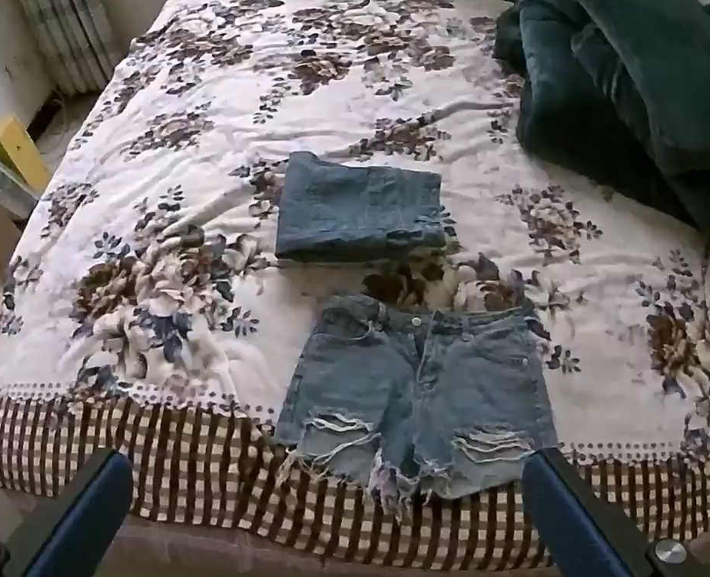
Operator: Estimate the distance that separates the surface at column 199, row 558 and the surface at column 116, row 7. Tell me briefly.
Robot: Roughly 2.277 m in a straight line.
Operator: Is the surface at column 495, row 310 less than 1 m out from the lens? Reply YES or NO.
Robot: YES.
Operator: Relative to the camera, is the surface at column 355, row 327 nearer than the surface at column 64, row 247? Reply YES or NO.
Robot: YES.
